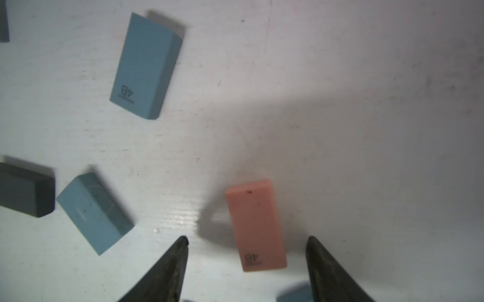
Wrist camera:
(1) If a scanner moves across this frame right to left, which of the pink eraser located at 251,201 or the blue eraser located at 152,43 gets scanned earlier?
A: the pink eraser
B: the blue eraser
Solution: A
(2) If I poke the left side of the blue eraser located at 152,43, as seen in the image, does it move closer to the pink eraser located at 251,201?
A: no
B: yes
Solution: B
